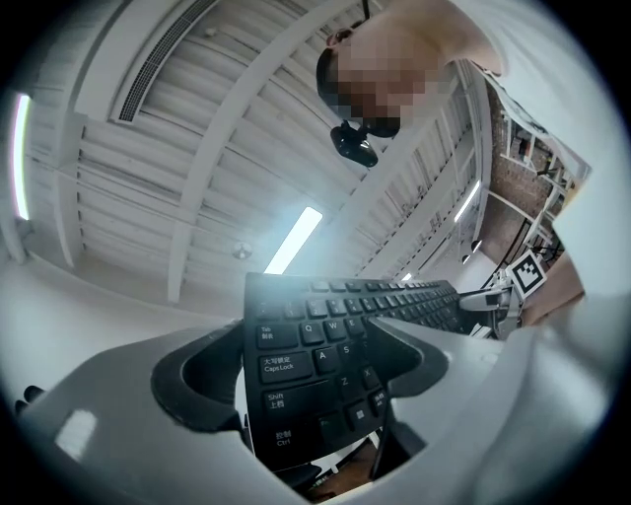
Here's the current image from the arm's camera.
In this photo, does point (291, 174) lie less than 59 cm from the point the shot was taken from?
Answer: no
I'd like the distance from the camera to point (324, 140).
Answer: ~135.1 cm
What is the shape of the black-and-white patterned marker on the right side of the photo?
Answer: Square
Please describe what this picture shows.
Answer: A gripper with dark jaws holds a black keyboard in a room with a white beamed ceiling, while a person in a white top with a pixelated face leans in from above.
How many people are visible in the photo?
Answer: One person
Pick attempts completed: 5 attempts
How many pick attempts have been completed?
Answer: A total of 5 pick attempts have been completed.
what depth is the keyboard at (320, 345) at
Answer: ~8.9 cm
